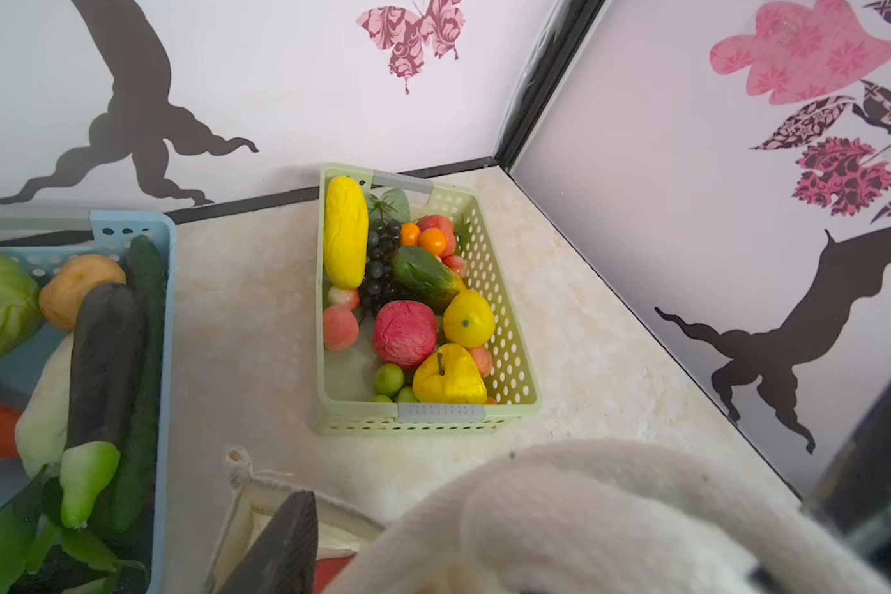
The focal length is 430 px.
[INFO] forward distance from fingertips along the tool axis to the green basket at <508, 319>: 327 millimetres
[INFO] the green basket at <508, 319> sideways distance from gripper: 109 millimetres to the right
